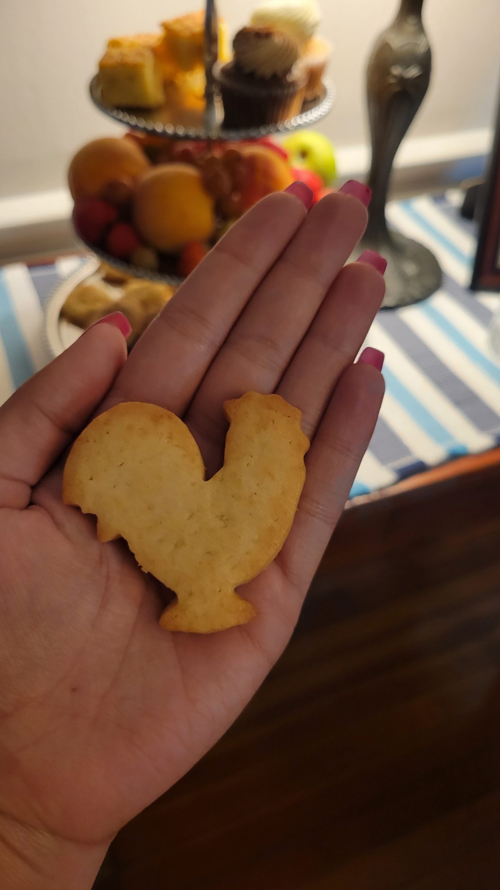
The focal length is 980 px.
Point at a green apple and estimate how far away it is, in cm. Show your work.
Location: (312, 153)
Edges: (291, 135), (334, 174)
Span in the image = sqrt((334 - 291)**2 + (174 - 135)**2) = 58 px
True span ~ 4.8 cm
Depth = focal length * true span / span in the image = 980 * 4.8 / 58 = 81.1 cm
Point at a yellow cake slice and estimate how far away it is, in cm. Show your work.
Location: (152, 45)
Edges: (111, 37), (178, 66)
Span in the image = sqrt((178 - 111)**2 + (66 - 37)**2) = 73 px
True span ~ 5.1 cm
Depth = focal length * true span / span in the image = 980 * 5.1 / 73 = 68.5 cm
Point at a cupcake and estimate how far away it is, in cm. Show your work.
Location: (261, 79)
Edges: (250, 126), (274, 30)
Span in the image = sqrt((274 - 250)**2 + (126 - 30)**2) = 99 px
True span ~ 6.7 cm
Depth = focal length * true span / span in the image = 980 * 6.7 / 99 = 66.3 cm
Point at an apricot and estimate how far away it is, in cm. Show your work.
Location: (173, 207)
Edges: (165, 164), (181, 249)
Span in the image = sqrt((181 - 165)**2 + (249 - 164)**2) = 86 px
True span ~ 5.9 cm
Depth = focal length * true span / span in the image = 980 * 5.9 / 86 = 67.2 cm
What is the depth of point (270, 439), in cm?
52.8
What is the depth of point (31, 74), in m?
0.798
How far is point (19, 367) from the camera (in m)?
0.723
